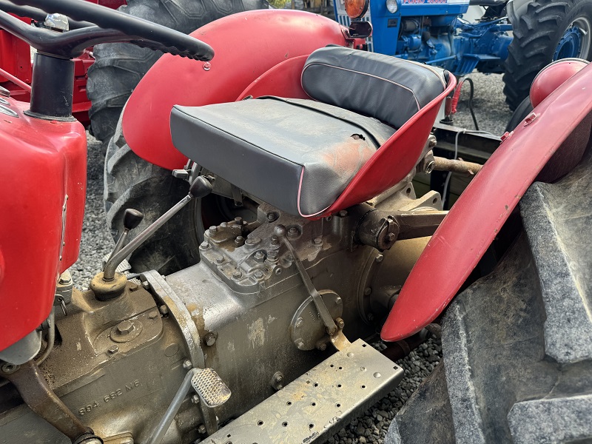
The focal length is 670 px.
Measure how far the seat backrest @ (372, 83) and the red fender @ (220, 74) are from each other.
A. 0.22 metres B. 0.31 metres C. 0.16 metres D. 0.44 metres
D.
